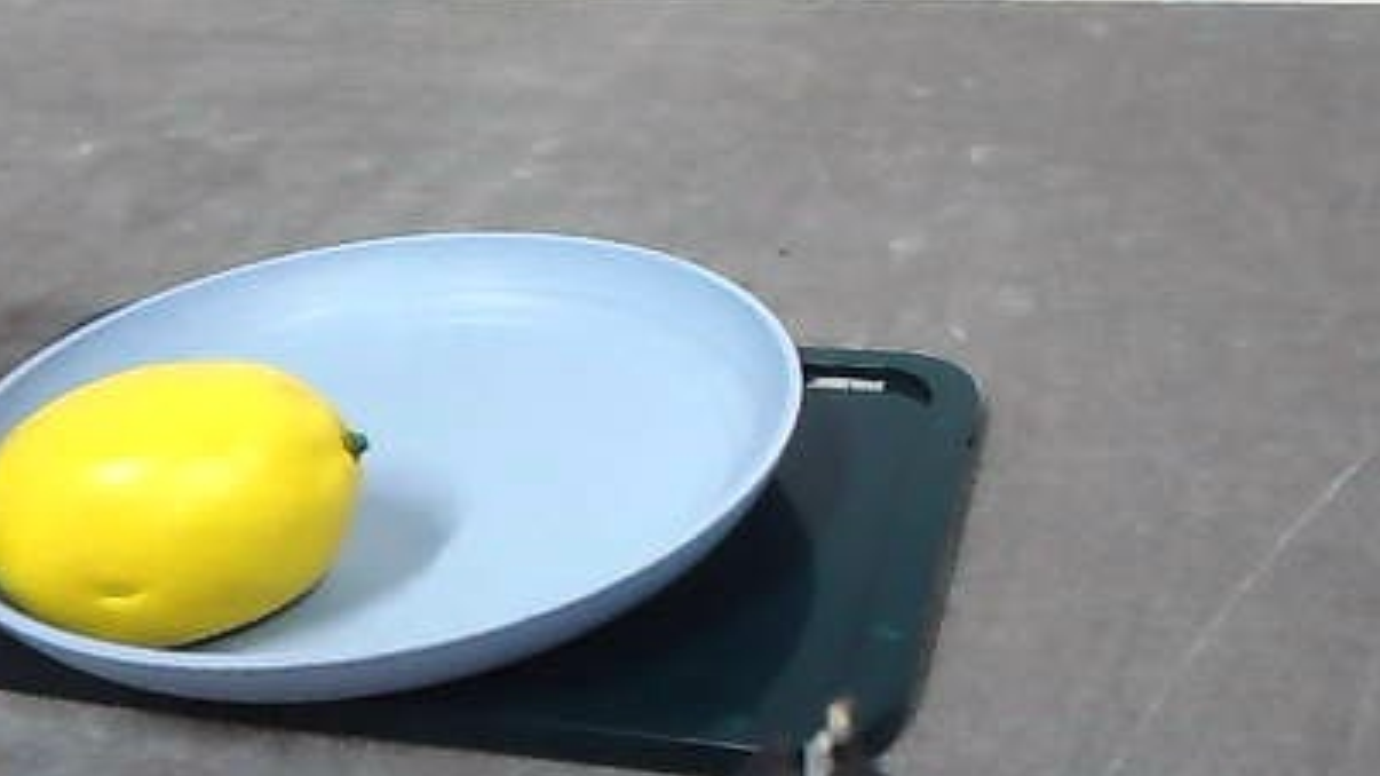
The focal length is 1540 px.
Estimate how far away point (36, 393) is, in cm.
37.9
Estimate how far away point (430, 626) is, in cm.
33.1
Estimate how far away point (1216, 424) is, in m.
0.405
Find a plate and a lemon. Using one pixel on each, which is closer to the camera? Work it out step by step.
Plate: pixel (592, 400), depth ~ 40.0 cm
Lemon: pixel (166, 499), depth ~ 30.1 cm
Depths: 30.1 < 40.0
Closer: lemon
